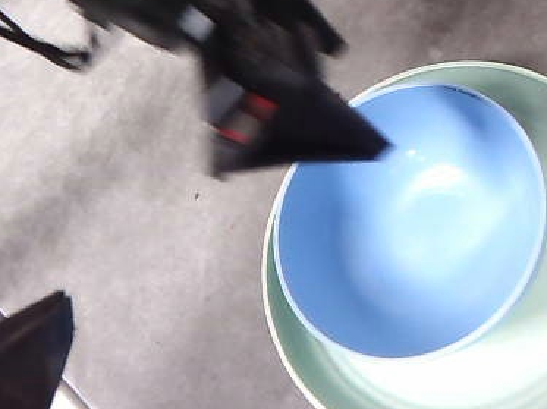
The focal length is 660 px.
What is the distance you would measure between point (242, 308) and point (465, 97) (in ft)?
0.621

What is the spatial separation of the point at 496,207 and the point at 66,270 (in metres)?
0.325

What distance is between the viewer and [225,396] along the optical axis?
1.307 ft

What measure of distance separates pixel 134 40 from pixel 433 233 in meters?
0.337

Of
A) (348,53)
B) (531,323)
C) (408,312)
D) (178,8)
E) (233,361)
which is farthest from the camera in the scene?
(348,53)

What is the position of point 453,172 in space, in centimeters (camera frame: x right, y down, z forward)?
(9.9, -1.8, 35.7)

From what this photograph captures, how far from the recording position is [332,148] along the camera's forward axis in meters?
0.295

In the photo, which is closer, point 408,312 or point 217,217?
point 408,312

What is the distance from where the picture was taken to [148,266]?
0.468m

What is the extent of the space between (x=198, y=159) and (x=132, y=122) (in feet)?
0.286

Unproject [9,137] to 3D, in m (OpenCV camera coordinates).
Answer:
(-0.241, -0.063, 0.621)

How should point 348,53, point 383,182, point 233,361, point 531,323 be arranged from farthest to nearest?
point 348,53, point 233,361, point 383,182, point 531,323

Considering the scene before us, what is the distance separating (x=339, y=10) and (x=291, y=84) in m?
0.206

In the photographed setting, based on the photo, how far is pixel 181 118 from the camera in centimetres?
50.1

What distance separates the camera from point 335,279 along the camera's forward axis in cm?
35.2

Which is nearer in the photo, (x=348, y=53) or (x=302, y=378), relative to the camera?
(x=302, y=378)

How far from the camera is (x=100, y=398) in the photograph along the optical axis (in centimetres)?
45.1

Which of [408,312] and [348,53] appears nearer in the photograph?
[408,312]

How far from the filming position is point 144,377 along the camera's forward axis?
43.6 cm

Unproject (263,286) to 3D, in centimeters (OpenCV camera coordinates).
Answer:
(-0.6, 4.6, 37.6)

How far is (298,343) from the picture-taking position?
0.362 metres

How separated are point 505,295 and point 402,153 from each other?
106mm

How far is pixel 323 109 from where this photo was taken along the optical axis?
0.278 metres
